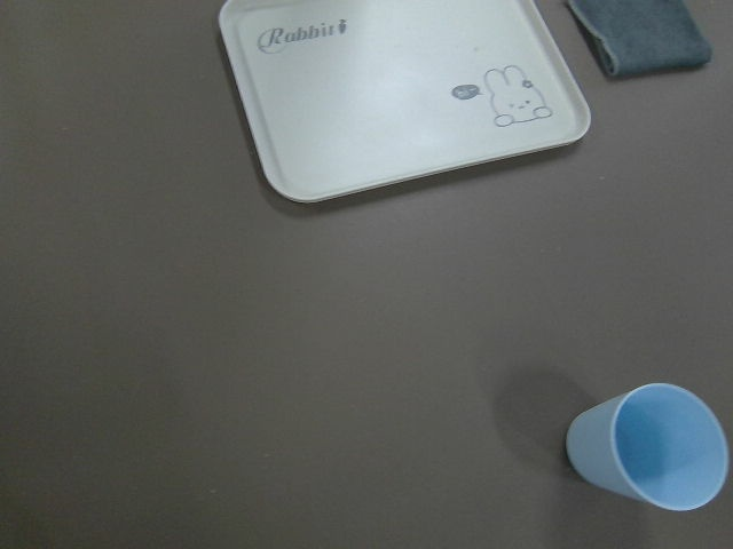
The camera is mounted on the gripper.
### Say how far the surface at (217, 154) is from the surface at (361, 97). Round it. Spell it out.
Five inches.

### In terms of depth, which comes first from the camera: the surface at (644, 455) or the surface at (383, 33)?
The surface at (644, 455).

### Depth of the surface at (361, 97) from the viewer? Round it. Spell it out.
Nineteen inches.

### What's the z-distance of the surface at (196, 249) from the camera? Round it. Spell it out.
Sixteen inches.

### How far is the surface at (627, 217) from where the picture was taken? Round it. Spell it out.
Nineteen inches.

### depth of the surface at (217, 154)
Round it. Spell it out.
Eighteen inches.

